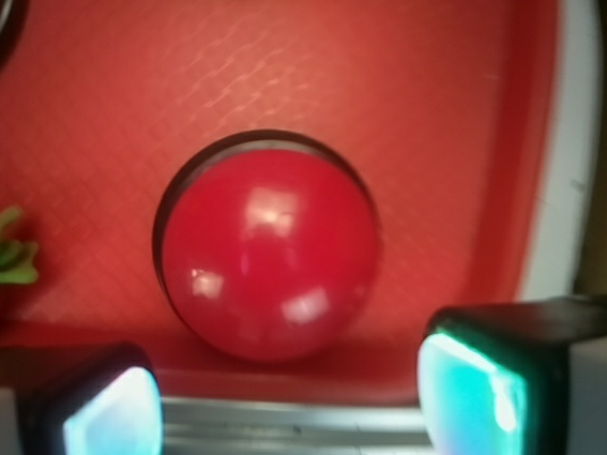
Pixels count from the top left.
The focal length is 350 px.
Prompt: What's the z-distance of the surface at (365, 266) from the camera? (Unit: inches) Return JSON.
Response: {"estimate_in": 4.6}

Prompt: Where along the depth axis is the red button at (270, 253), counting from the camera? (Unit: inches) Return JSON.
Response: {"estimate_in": 4.2}

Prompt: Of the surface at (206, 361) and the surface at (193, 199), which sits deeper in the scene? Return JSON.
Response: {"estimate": "surface at (206, 361)"}

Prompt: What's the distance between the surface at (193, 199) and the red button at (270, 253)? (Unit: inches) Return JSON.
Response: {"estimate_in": 1.1}

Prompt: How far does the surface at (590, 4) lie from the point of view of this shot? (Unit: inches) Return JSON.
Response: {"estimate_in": 6.5}

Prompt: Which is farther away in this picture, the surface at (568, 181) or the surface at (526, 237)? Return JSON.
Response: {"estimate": "surface at (568, 181)"}

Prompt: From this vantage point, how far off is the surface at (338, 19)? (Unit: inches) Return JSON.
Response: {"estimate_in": 5.5}

